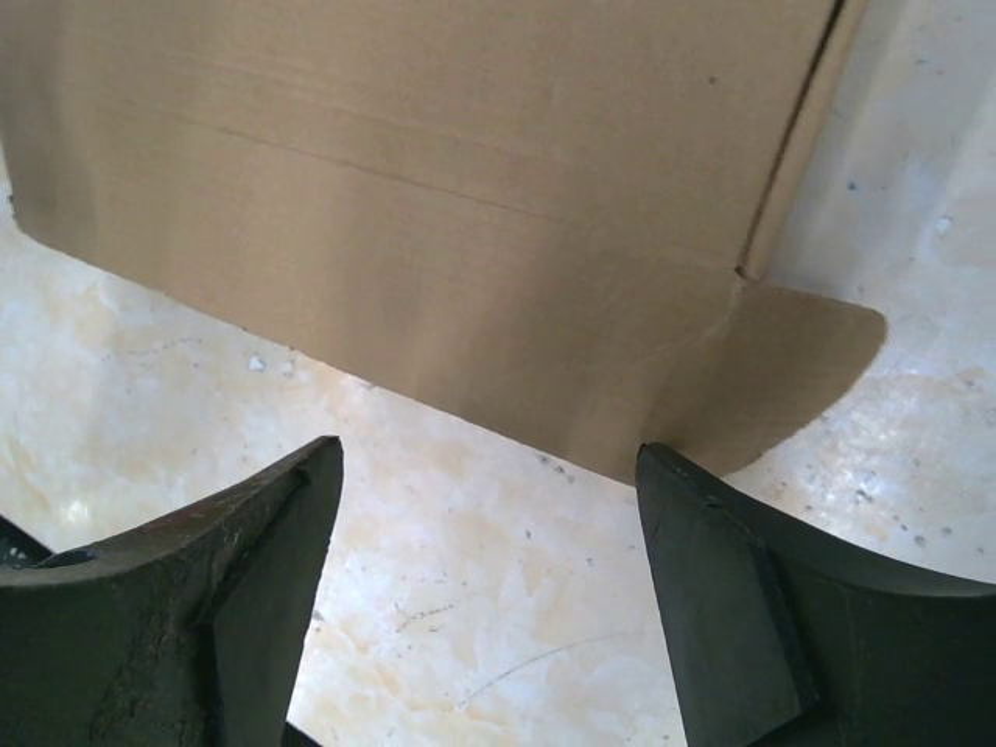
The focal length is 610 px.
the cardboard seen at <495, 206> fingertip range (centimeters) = 6.2
